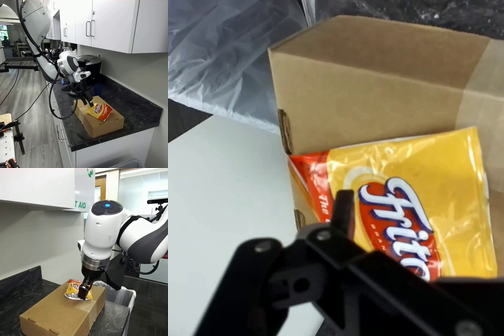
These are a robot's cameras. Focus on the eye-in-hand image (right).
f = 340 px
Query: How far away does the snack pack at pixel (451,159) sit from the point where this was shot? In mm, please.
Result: 181 mm.
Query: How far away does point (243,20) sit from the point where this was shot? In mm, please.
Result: 731 mm.
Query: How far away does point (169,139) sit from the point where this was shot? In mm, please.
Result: 2372 mm.
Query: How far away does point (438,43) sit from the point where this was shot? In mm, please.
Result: 223 mm.
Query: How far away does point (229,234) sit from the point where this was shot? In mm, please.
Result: 750 mm.
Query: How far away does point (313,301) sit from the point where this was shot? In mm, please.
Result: 118 mm.
